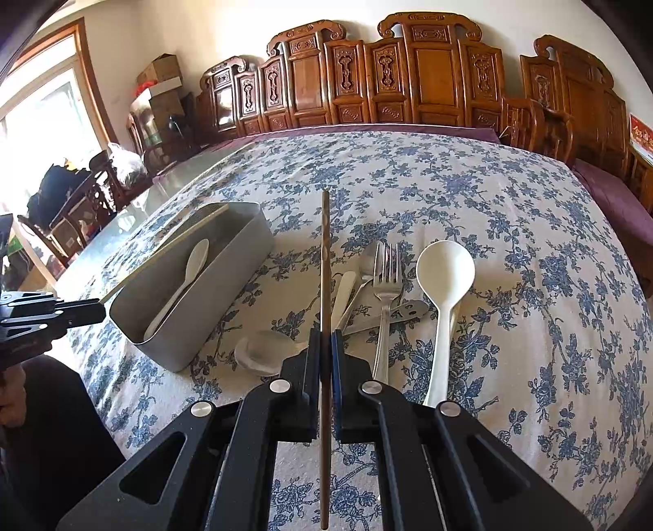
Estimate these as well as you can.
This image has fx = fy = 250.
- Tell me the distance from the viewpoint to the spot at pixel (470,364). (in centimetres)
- 16.2 centimetres
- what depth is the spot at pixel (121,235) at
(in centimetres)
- 51.1 centimetres
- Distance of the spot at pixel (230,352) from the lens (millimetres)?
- 213 millimetres
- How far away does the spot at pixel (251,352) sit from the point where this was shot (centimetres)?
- 20.0 centimetres
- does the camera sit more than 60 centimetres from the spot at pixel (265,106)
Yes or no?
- yes
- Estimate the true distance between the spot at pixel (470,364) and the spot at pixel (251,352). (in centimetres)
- 17.9 centimetres
